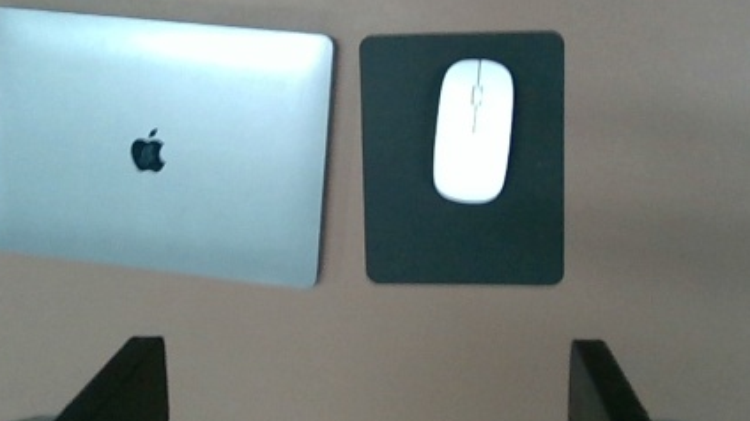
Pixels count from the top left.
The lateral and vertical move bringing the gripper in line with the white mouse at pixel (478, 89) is 62 millimetres to the right and 50 millimetres up.
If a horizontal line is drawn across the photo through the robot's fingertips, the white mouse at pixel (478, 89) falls above it.
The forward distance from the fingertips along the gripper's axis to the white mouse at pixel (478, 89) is 378 millimetres.
